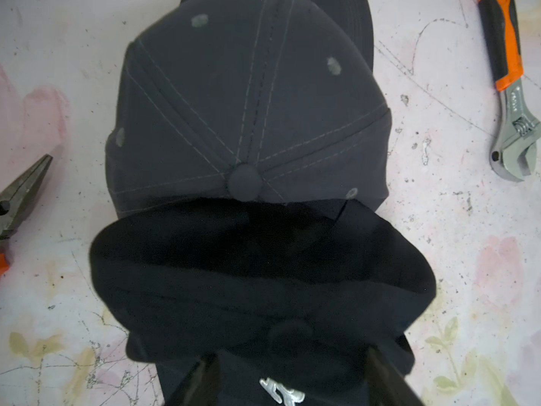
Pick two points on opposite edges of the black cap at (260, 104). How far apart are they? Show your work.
Actual size ≈ 12.9 cm
Opposite edges: (117, 109), (384, 101)
Size in pixels = √((384 - 117)² + (109 - 101)²) = 267 px
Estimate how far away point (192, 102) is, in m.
0.106
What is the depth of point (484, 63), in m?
0.243
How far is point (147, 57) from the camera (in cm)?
10.9
